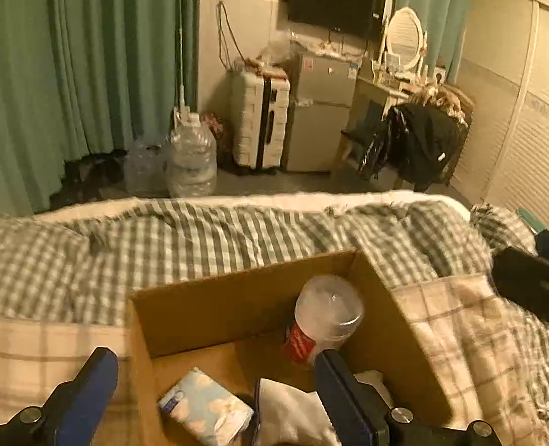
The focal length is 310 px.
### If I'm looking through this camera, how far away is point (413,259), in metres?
0.42 m

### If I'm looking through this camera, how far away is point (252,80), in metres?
1.53 m

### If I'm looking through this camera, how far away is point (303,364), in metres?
0.28 m

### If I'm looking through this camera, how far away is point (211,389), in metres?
0.23 m

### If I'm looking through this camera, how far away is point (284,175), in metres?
1.95 m

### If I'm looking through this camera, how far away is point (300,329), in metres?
0.26 m

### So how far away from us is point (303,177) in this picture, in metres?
1.99 m

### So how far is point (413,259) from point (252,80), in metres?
1.41 m

